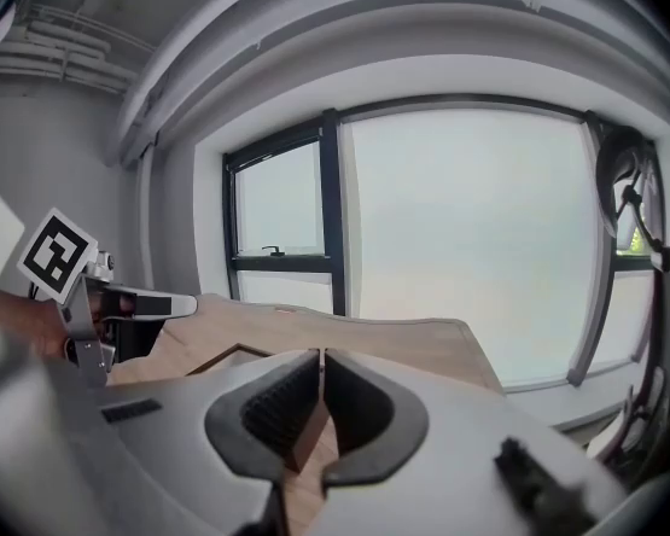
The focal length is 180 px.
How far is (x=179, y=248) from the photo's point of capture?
3.819 ft

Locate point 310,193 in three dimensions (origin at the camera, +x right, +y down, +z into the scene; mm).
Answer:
(-147, -463, 1074)

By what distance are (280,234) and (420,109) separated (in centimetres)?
116.3

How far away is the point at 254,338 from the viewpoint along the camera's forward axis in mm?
526

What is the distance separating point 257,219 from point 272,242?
21.7 cm

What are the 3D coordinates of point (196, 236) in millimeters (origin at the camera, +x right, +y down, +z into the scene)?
(-965, -217, 1058)

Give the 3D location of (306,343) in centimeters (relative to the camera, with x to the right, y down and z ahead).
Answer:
(-8.2, 21.9, 50.3)

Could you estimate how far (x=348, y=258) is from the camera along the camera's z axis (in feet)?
3.311

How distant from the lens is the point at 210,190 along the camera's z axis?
3.687 feet

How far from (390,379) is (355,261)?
0.987m

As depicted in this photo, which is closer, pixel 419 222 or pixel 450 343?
pixel 450 343

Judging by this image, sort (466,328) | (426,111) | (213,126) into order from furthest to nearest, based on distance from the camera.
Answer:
1. (213,126)
2. (426,111)
3. (466,328)

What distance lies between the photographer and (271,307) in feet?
2.648

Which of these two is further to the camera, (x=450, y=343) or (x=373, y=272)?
(x=373, y=272)

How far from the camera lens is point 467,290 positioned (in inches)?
34.11

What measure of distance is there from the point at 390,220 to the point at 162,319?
3.263 feet

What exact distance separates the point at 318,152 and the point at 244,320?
1014 millimetres

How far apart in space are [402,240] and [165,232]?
1.921 metres

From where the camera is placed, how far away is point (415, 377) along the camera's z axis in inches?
2.75

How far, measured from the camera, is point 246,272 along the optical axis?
53.23 inches

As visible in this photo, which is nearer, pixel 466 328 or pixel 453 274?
pixel 466 328

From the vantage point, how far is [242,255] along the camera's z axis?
1329mm

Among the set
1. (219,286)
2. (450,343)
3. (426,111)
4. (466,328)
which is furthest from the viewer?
(219,286)
